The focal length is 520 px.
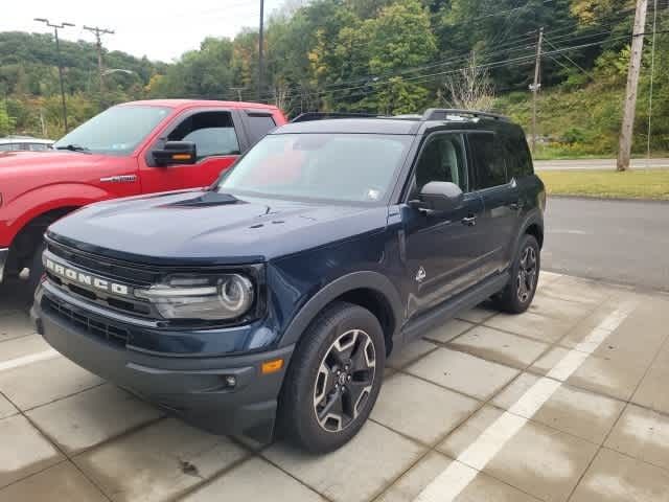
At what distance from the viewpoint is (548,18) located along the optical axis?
58562mm

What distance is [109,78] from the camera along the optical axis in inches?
2315

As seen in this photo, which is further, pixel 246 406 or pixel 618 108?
pixel 618 108

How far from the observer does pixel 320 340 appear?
2.56 metres

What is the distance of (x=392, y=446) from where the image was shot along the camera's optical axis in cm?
290

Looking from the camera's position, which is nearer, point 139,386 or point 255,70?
point 139,386

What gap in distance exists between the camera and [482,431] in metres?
3.08

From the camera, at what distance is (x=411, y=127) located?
3584mm

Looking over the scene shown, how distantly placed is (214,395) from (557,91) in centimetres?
6259

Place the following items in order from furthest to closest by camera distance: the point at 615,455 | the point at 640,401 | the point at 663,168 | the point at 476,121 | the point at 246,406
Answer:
1. the point at 663,168
2. the point at 476,121
3. the point at 640,401
4. the point at 615,455
5. the point at 246,406

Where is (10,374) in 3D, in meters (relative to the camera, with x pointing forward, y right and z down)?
(3.66, -2.28, 0.87)

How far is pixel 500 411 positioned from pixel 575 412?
0.49 meters

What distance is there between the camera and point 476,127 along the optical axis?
169 inches

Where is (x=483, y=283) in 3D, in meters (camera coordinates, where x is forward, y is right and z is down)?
(4.31, 1.24, 0.27)

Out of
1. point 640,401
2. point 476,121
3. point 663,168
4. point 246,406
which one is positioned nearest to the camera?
point 246,406

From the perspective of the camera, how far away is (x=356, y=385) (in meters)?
2.91

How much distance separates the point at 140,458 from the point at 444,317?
218 centimetres

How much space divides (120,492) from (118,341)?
716 mm

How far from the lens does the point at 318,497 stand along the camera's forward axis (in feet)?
8.10

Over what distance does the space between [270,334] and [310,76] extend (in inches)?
3071

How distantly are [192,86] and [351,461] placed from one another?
79.7 metres

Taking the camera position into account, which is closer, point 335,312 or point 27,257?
point 335,312

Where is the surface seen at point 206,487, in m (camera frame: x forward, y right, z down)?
(2.51, -0.62, 1.14)
